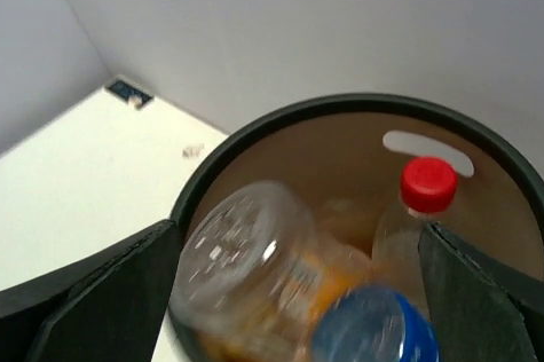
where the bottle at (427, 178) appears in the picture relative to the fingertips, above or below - above
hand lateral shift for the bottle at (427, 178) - 6.8 cm to the right
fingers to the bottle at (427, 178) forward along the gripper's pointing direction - 8.0 cm
